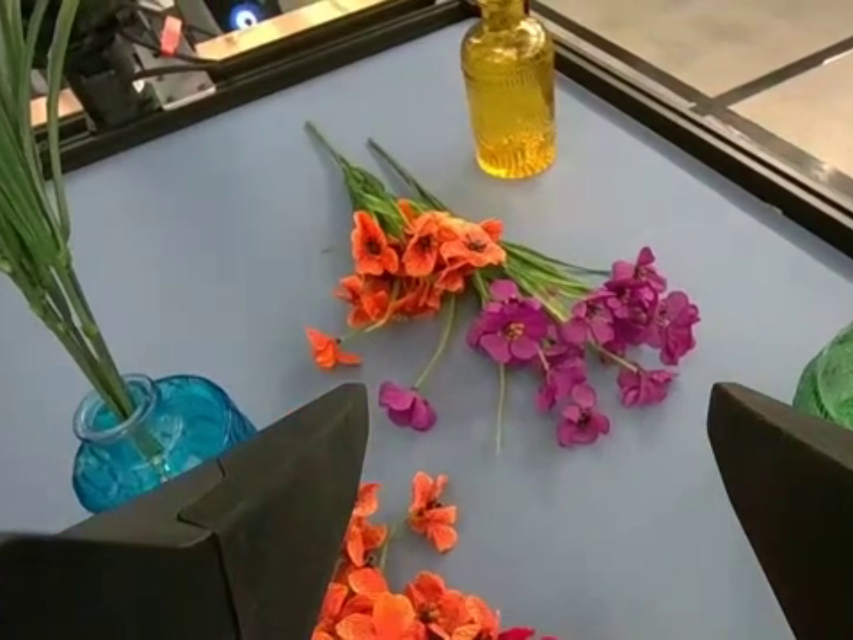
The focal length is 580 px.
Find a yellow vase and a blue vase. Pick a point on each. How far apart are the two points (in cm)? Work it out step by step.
Yellow vase: pixel (510, 86), depth ≈ 39.1 cm
Blue vase: pixel (143, 450), depth ≈ 21.2 cm
Offset in the image plane ≈ 24.9 cm
Depth offset = 39.1 - 21.2 = 17.9 cm
Total distance = √(offset in the image plane² + depth offset²) = √(24.9² + 17.9²) = 30.7 cm
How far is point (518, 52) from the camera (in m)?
0.38
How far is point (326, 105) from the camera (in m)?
0.55
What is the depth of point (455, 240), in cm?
32.0
